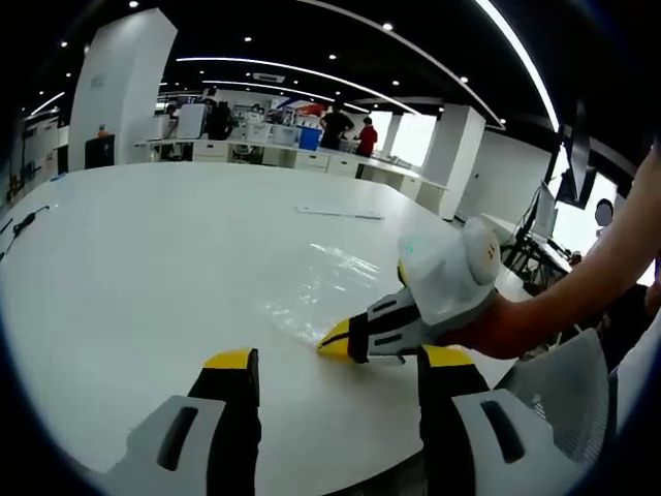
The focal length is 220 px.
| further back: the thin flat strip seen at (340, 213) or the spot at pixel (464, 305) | The thin flat strip seen at (340, 213). |
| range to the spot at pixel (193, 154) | 181 centimeters. |
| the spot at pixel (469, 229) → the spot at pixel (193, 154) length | 252 centimeters. |
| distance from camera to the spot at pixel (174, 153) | 334 centimeters. |
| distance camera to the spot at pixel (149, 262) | 26 centimeters. |
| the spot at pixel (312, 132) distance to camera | 239 centimeters. |
